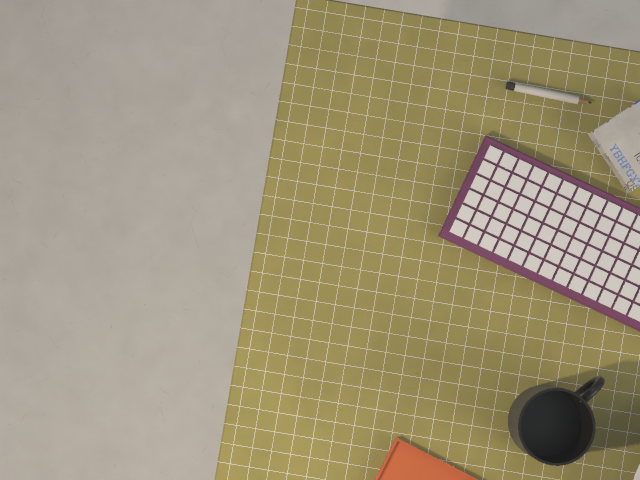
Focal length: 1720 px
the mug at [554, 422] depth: 2.00 m.
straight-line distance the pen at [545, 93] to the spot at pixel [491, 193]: 0.13 m.
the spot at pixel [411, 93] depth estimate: 2.02 m.
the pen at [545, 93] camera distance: 2.01 m.
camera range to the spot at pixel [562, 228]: 2.00 m.
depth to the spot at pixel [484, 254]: 2.00 m.
